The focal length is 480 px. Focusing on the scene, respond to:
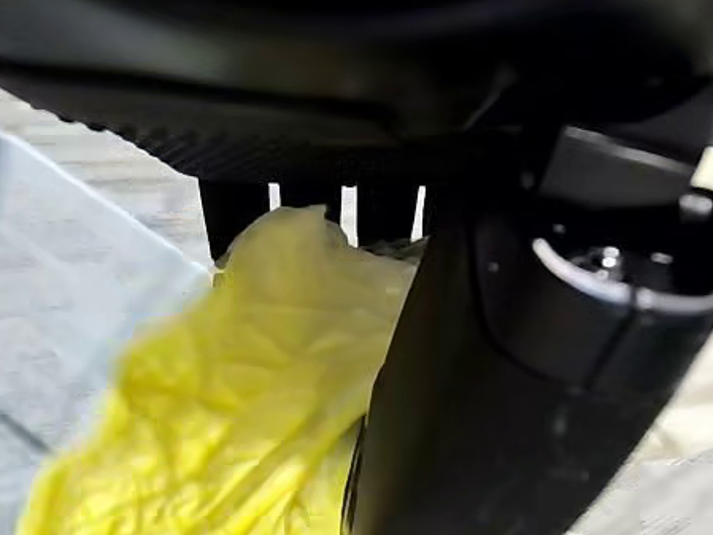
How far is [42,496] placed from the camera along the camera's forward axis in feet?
0.361

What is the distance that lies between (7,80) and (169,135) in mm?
18

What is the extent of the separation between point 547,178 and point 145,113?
0.150ft

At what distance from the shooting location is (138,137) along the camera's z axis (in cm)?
7.0

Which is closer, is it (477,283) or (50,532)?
(477,283)

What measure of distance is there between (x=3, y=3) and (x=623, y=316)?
0.216 feet

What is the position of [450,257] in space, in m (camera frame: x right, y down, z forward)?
(0.011, -0.001, 0.057)

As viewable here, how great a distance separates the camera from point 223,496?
9.9cm

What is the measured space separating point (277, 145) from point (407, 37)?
2.8cm

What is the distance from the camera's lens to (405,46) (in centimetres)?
4.7

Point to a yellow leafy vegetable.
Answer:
(210, 480)

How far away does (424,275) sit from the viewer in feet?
0.207

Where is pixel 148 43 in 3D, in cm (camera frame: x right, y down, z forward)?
(-2.0, -2.1, 4.9)

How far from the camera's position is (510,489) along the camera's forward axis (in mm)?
63

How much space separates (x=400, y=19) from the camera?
0.045 metres

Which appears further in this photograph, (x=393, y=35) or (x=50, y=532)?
(x=50, y=532)

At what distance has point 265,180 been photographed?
89 mm

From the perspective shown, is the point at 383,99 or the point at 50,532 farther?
the point at 50,532
